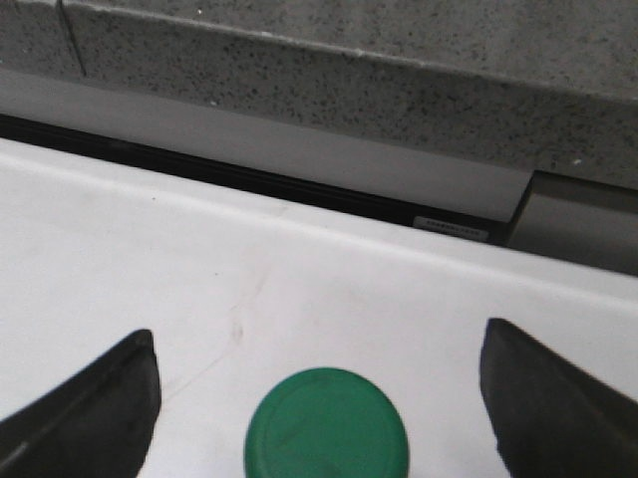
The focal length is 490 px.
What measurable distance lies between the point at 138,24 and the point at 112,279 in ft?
0.39

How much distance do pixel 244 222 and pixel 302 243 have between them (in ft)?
0.11

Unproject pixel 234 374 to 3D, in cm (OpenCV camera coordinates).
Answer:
(-3.4, 6.1, 20.5)

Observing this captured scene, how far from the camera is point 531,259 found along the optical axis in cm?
25.4

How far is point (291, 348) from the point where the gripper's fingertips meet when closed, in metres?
0.10

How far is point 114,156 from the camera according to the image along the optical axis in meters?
0.30

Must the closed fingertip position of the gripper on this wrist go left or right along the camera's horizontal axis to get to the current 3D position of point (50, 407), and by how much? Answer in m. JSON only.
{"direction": "left", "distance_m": 0.046}

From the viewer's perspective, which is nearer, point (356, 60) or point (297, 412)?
point (297, 412)

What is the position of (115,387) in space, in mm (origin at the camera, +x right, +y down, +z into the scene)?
(-37, 30, 92)

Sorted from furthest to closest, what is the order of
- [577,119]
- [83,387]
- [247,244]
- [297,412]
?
[247,244] → [577,119] → [297,412] → [83,387]

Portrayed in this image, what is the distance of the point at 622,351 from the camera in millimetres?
220

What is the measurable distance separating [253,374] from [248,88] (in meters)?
0.13

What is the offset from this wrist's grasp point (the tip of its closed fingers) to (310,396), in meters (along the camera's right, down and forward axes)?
(-0.004, 0.010, 0.006)

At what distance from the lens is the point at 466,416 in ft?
0.65

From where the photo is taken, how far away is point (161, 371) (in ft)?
0.67

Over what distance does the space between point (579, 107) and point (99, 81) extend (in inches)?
8.61

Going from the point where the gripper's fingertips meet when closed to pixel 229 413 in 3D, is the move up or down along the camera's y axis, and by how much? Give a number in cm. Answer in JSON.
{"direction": "down", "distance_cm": 4.1}

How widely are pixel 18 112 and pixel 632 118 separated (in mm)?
322

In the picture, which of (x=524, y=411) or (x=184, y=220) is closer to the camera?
(x=524, y=411)

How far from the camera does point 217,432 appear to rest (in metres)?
0.19

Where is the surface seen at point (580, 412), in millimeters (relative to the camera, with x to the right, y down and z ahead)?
(41, 29, 77)

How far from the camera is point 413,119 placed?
0.696 feet

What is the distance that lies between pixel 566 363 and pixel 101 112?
0.27 meters

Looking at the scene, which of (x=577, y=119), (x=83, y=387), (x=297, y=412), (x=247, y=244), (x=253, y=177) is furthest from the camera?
(x=253, y=177)

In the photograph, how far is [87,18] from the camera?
0.729ft

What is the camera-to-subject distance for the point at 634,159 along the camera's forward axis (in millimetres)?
199

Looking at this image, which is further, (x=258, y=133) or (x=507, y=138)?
(x=258, y=133)
